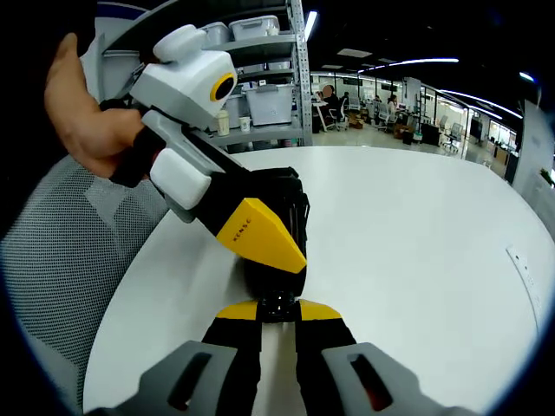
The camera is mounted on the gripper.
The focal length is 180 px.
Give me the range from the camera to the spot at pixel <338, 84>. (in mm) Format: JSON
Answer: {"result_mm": 4523}
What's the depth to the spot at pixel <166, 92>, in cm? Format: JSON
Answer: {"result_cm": 8.0}
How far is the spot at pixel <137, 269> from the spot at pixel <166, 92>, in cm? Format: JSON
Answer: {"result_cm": 20.2}
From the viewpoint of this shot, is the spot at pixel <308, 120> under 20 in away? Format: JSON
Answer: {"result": false}
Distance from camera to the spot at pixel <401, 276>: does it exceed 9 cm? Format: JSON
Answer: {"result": true}
